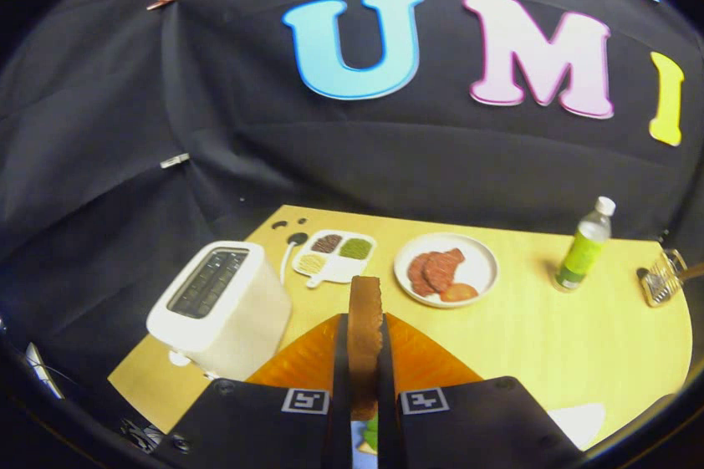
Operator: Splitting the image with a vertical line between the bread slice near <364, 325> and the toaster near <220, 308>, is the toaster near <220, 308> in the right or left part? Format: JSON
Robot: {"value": "left"}
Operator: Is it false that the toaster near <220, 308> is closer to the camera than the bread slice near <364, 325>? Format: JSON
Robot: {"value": "yes"}
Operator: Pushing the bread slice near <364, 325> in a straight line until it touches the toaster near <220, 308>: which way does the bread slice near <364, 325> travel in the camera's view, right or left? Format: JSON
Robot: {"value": "left"}
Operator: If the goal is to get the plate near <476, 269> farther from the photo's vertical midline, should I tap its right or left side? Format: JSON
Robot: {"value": "left"}
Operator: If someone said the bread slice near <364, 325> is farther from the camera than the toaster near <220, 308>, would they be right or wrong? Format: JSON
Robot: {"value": "wrong"}
